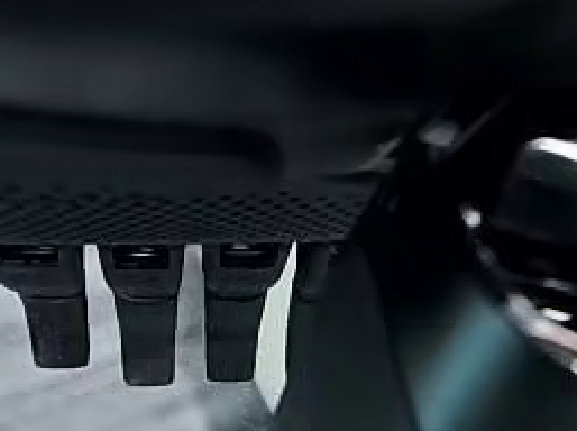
1. If I'm looking through this camera, how far away is pixel <322, 335> in cm? No need to be exact.
8
2. Camera-wise, pixel <528, 371> or pixel <32, 416>, which is closer?
pixel <528, 371>
3. From this vantage point, how far off is pixel <459, 147> in cm? No need to be exact.
7
4. How far from the camera would you say pixel <555, 133> is in cm? No need to be exact.
7
5. how far is pixel <459, 147> from pixel <528, 371> in real life
Give it in cm. No need to be exact.
2
